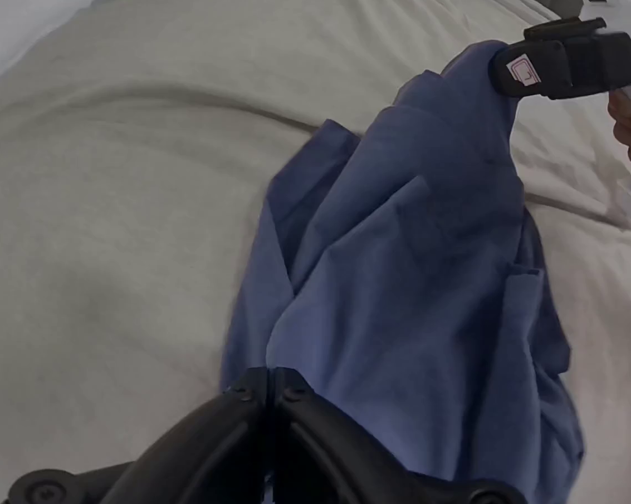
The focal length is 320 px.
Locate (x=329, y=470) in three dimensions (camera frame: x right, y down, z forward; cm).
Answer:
(0.5, 4.9, 6.1)

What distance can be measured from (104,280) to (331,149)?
168 millimetres

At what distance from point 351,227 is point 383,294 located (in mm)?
40

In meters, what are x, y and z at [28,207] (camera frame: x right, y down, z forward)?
(-0.219, -0.033, 0.173)

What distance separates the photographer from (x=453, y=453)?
13.7 centimetres

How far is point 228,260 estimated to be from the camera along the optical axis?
0.17 metres

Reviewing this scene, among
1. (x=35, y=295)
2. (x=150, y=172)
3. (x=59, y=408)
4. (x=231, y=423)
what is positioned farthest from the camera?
(x=150, y=172)

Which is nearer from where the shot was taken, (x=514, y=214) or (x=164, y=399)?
(x=164, y=399)

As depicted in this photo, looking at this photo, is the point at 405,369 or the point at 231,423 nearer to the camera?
the point at 231,423

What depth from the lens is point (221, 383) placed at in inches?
5.51

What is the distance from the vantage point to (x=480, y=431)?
140 millimetres

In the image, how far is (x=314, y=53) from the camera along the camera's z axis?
281 millimetres

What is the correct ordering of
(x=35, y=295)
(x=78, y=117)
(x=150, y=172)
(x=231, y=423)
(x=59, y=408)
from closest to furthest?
(x=231, y=423) < (x=59, y=408) < (x=35, y=295) < (x=150, y=172) < (x=78, y=117)

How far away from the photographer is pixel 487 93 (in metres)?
0.18

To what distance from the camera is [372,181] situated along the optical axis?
0.585ft

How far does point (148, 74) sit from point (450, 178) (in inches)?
11.30

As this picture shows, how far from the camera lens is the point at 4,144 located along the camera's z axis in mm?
204

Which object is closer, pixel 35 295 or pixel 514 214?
pixel 35 295

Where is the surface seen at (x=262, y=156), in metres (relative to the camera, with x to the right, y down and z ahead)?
(-0.036, -0.066, 0.207)

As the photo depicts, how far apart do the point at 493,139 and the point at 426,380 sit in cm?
16.3

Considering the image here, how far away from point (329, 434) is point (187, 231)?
0.475ft

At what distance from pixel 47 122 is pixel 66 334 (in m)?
0.23

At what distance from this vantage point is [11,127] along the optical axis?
21.6 centimetres
